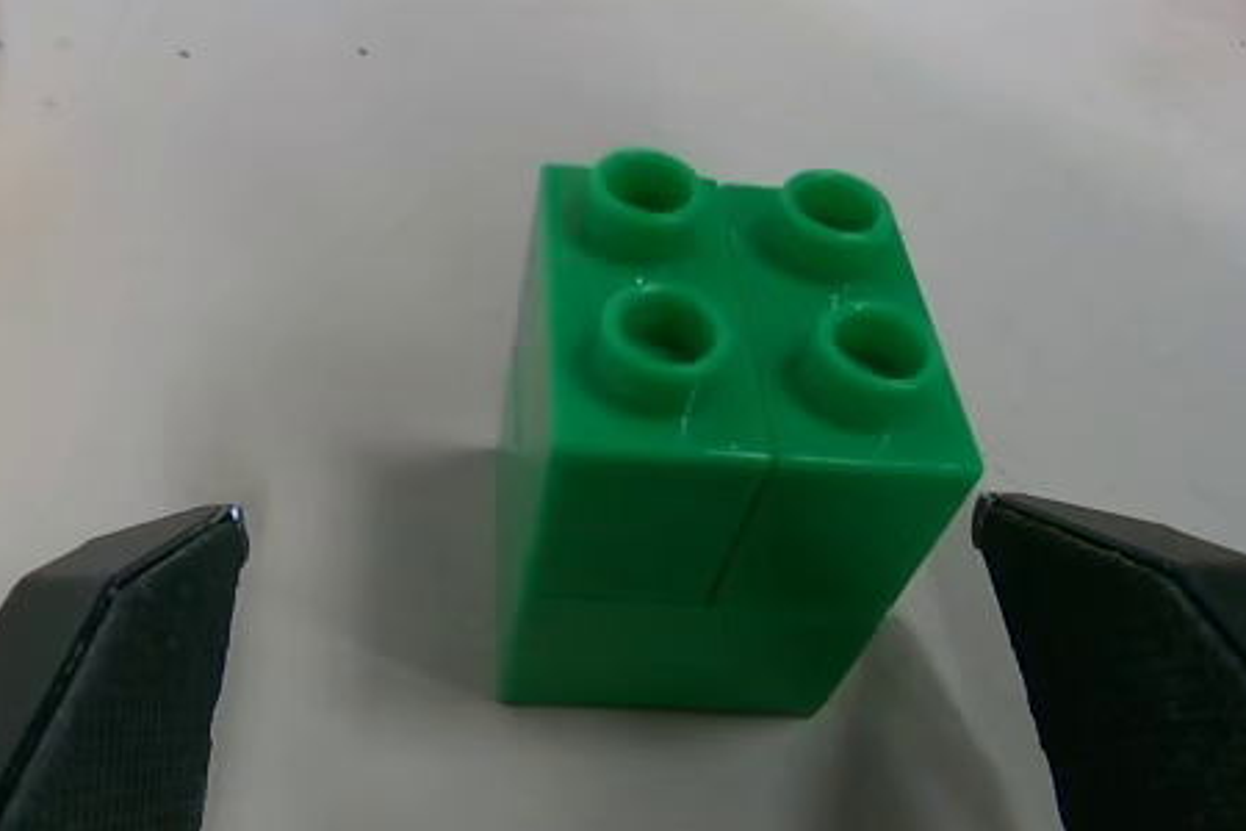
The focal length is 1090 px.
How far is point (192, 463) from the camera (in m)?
0.121
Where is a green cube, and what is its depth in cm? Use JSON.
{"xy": [732, 441], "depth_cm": 7.8}
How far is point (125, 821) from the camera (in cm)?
7.0
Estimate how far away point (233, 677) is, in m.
0.105
